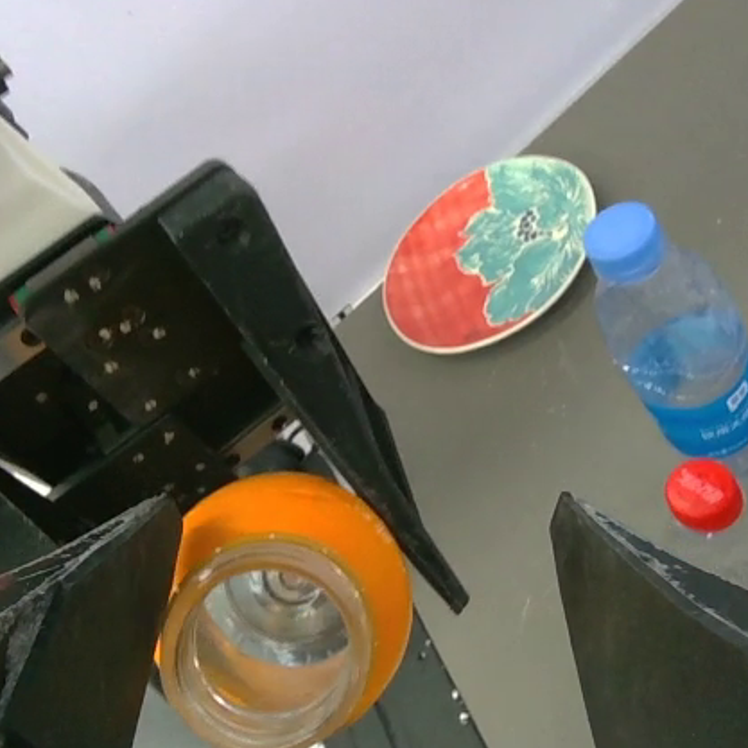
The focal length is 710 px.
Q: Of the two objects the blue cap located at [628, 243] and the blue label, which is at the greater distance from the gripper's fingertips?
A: blue label
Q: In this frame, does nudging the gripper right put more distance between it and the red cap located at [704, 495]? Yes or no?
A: No.
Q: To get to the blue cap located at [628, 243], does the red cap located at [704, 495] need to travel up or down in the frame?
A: up
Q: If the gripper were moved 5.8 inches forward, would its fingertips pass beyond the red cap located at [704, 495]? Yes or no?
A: Yes.
